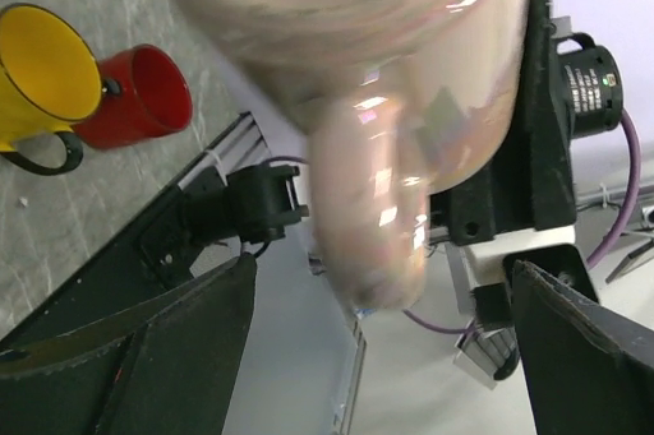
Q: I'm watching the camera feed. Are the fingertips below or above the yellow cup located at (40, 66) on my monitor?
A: In the camera image, the fingertips are below the yellow cup located at (40, 66).
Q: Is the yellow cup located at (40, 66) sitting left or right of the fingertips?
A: Left, that's it.
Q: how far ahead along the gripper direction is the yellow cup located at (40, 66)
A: The yellow cup located at (40, 66): 258 mm.
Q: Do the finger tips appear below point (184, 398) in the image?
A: No.
